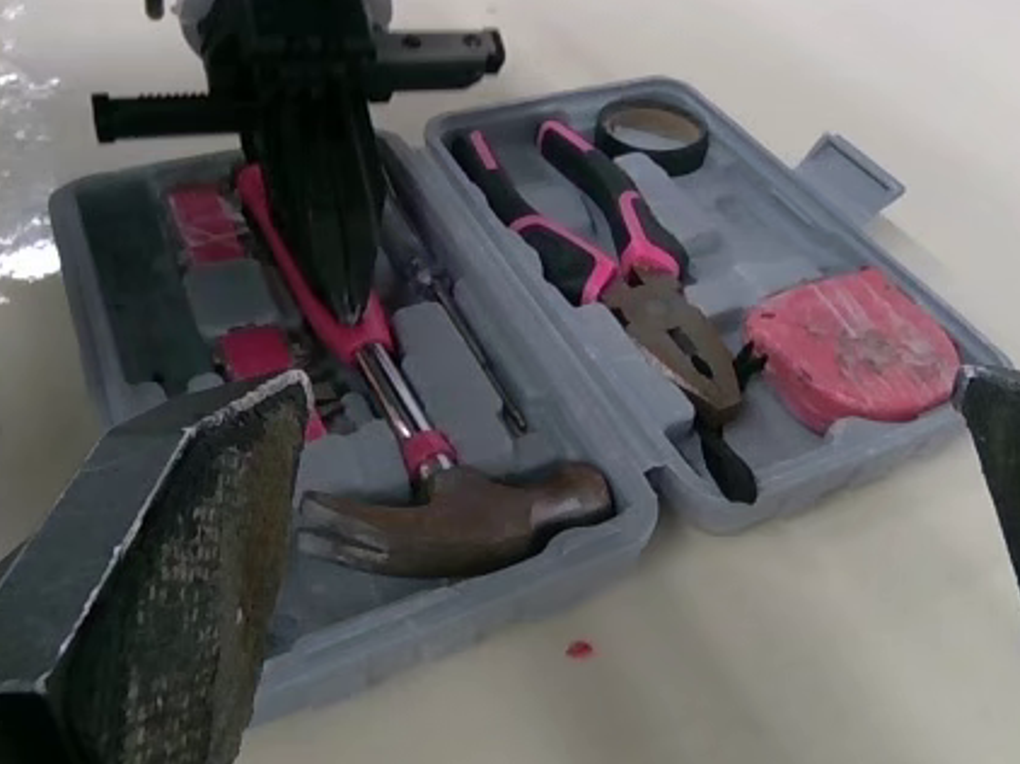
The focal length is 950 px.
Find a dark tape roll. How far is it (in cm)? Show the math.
Pixel: (653, 126)
Edge pixels: (601, 116), (706, 150)
Span in the image = sqrt((706 - 601)^2 + (150 - 116)^2) = 110 px
True span ≈ 4.4 cm
Depth = focal length * true span / span in the image = 950 * 4.4 / 110 = 38.0 cm
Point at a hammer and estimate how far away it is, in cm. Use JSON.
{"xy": [472, 525], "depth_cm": 22.8}
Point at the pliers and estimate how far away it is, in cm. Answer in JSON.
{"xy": [636, 284], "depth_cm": 30.5}
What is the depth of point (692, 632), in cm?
22.6
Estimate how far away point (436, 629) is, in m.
0.211
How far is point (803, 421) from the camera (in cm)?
26.8
